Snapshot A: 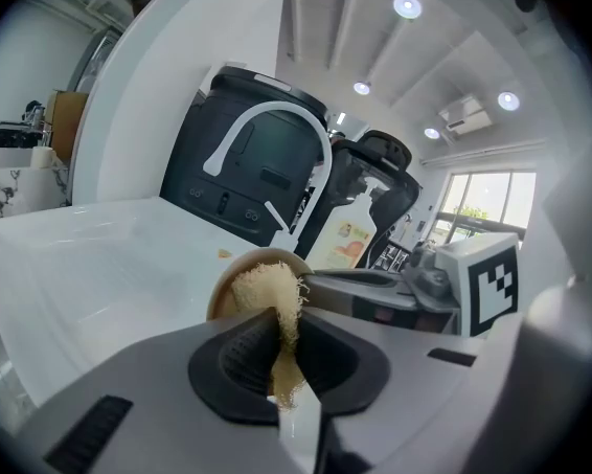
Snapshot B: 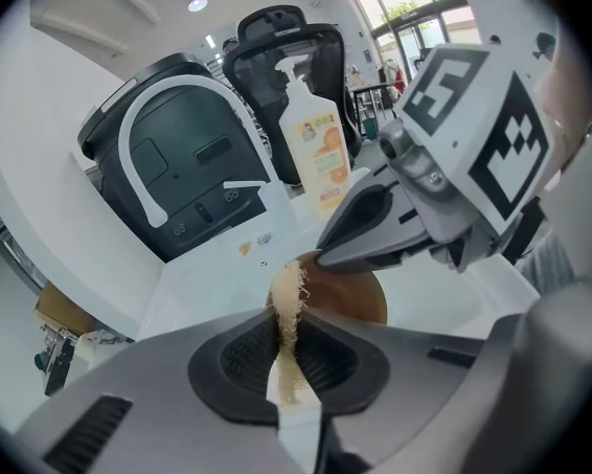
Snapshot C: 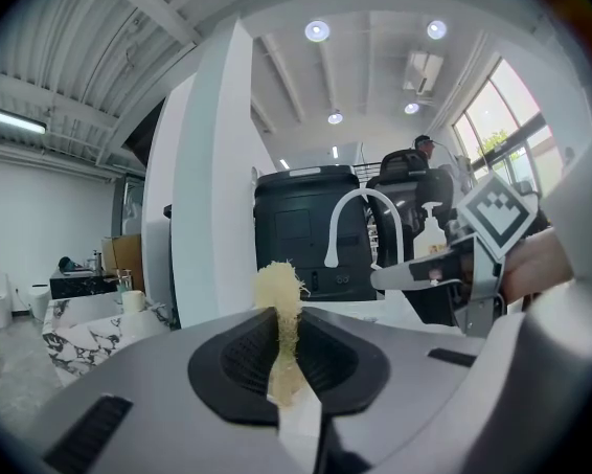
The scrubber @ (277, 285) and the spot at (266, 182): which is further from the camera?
spot at (266, 182)

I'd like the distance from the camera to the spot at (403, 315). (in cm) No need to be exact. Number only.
39

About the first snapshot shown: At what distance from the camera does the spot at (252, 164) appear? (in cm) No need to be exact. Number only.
51

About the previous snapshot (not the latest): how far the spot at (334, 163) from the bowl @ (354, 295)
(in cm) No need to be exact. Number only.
23

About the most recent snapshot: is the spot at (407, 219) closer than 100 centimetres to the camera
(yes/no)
yes

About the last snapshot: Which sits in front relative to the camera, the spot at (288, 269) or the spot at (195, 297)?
spot at (288, 269)

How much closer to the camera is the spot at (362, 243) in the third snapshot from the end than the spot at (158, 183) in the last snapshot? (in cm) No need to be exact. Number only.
63

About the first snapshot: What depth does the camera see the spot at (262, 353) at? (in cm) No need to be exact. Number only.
8

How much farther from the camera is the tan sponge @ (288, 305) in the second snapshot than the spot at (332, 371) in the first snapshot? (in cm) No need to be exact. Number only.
3

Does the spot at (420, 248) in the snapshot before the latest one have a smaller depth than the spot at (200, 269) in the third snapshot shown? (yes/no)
yes

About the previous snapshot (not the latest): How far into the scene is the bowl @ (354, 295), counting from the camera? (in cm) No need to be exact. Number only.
15

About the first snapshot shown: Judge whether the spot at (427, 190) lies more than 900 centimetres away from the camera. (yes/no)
no

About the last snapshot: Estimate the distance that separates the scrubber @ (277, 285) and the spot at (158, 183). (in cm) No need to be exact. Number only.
145

